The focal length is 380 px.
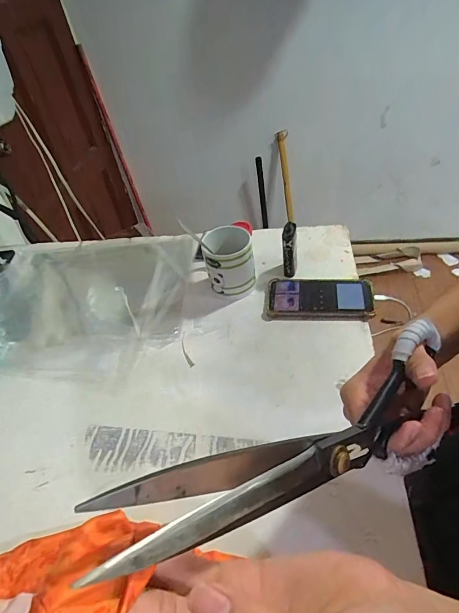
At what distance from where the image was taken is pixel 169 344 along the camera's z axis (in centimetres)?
59.2

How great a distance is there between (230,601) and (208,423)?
1.169ft

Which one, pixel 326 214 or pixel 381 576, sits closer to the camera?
pixel 381 576

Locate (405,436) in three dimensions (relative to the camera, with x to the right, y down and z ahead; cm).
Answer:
(12.5, 9.2, 27.1)

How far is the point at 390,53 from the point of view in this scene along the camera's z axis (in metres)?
1.399

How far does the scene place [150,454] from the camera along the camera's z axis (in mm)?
472

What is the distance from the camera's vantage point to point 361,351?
0.537 metres

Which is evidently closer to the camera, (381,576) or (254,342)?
(381,576)

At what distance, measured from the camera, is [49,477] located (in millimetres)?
474

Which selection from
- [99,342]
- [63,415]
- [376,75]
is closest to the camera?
[63,415]

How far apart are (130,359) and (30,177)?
2.674ft

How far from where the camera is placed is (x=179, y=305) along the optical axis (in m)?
0.642

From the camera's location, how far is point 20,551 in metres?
0.403

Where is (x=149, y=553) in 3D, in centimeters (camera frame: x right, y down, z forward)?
(-3.2, 9.8, 15.1)

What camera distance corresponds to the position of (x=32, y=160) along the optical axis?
1.026m

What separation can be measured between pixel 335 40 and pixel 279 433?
138.4 centimetres

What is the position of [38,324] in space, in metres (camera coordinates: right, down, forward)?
(-0.332, 0.031, 0.661)

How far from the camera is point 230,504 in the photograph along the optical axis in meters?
0.178

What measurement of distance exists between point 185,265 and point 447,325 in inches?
18.08

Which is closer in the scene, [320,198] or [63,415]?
[63,415]

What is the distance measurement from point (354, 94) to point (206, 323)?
1410mm

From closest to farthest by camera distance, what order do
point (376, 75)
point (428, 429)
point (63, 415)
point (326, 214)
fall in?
point (428, 429) → point (63, 415) → point (376, 75) → point (326, 214)

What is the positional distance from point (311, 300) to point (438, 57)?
1.413 metres
